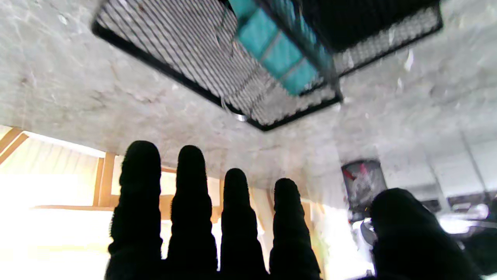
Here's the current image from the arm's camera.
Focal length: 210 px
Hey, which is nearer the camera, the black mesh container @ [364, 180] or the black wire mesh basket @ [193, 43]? Pretty sure it's the black wire mesh basket.
